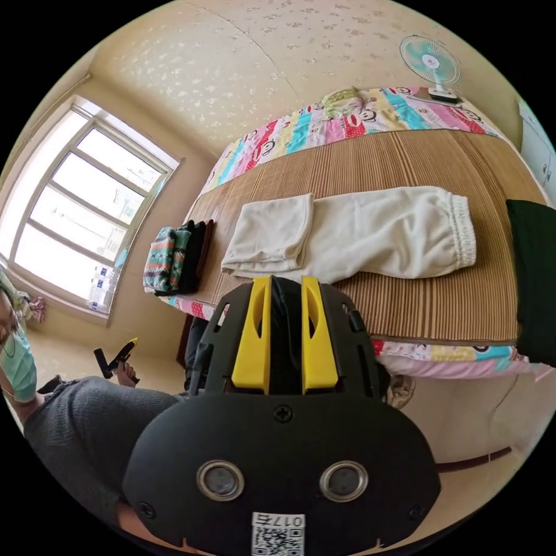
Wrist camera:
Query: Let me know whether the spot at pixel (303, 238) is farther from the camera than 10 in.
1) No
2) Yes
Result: 2
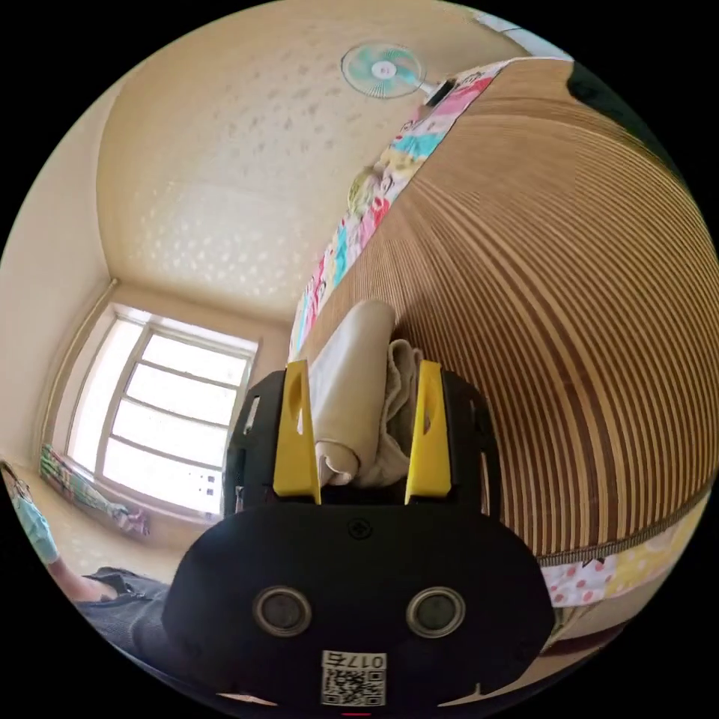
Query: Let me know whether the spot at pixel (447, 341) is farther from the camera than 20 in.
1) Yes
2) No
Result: 2
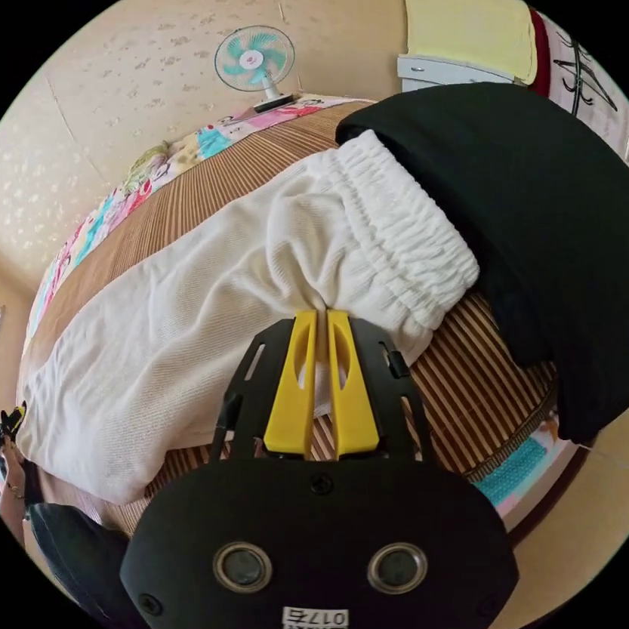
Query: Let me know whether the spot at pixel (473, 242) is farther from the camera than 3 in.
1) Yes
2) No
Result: 1
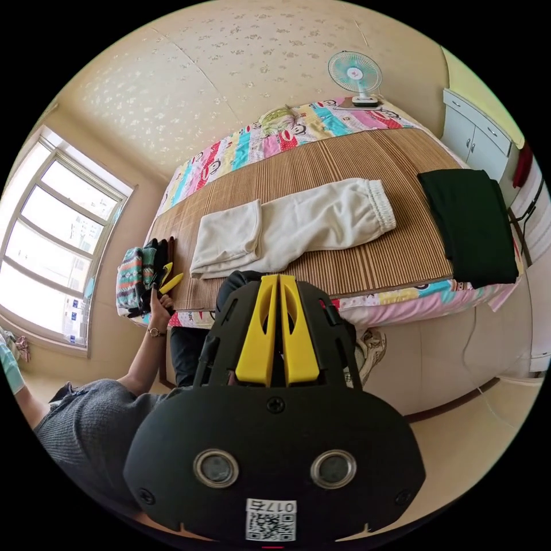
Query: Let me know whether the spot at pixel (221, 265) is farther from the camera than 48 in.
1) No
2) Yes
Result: 1
